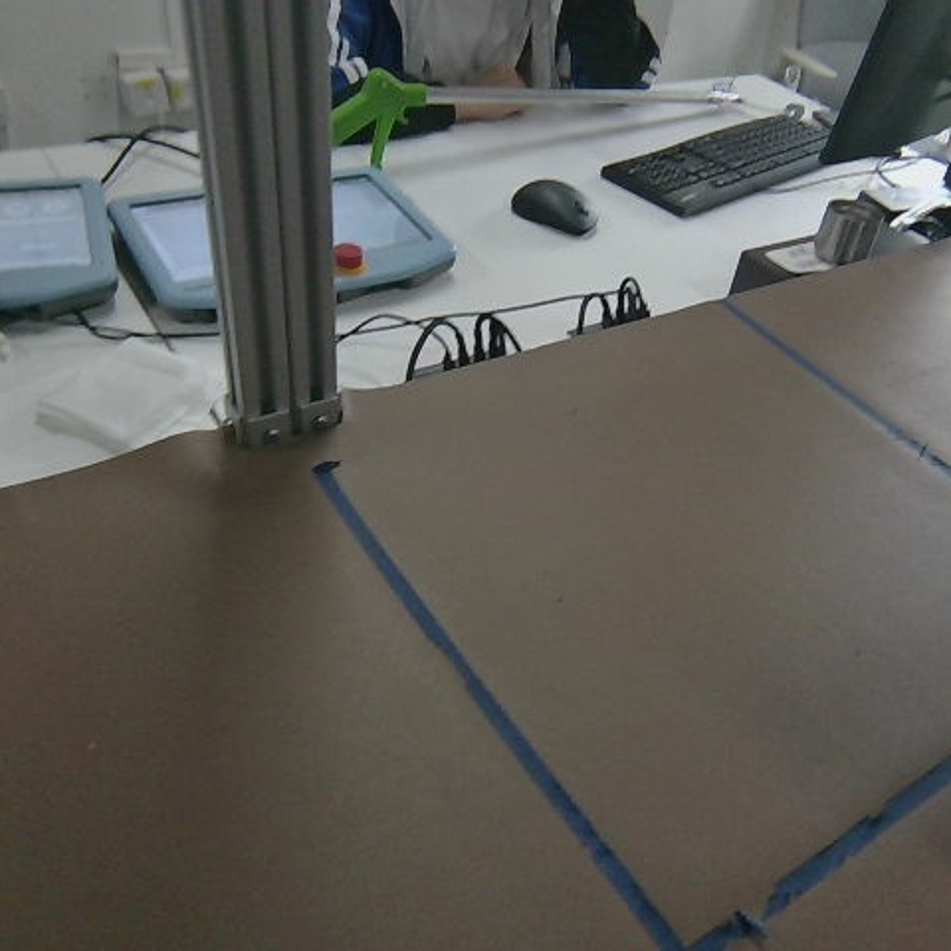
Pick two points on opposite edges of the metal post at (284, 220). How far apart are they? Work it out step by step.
Physical size ~ 5.6 cm
Edge pixels: (210, 224), (330, 218)
Apparent size = sqrt((330 - 210)**2 + (224 - 218)**2) = 120 px
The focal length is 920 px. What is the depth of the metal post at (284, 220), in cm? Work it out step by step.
Depth = focal length * physical size / apparent size = 920 * 5.6 / 120 = 42.9 cm
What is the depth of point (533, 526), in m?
0.503
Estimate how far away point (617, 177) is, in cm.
98.3
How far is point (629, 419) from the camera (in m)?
0.565
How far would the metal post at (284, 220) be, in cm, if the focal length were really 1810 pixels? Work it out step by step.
Depth = focal length * physical size / apparent size = 1810 * 5.6 / 120 = 84.5 cm
